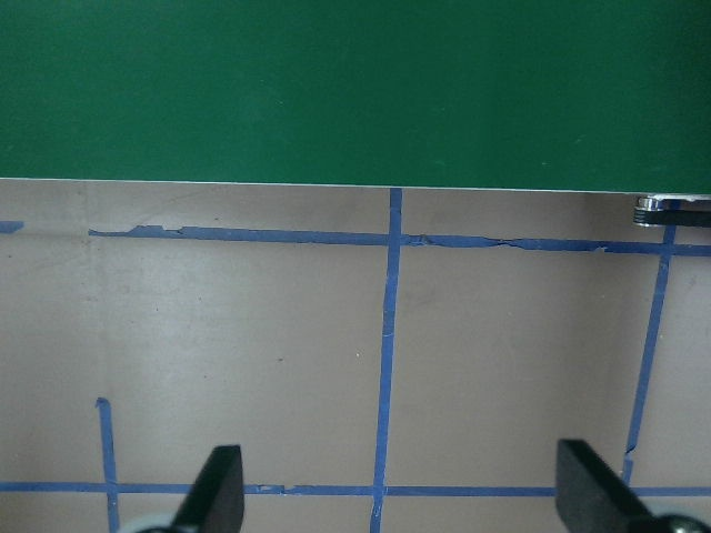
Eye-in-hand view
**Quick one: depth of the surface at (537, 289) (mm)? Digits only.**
446

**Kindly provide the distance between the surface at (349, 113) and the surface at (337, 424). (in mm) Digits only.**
273

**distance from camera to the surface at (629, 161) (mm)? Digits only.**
353

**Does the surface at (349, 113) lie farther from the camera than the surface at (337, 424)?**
no

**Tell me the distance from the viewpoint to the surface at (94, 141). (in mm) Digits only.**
335

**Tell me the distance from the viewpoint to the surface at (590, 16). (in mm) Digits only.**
333

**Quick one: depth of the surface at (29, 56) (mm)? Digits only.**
323

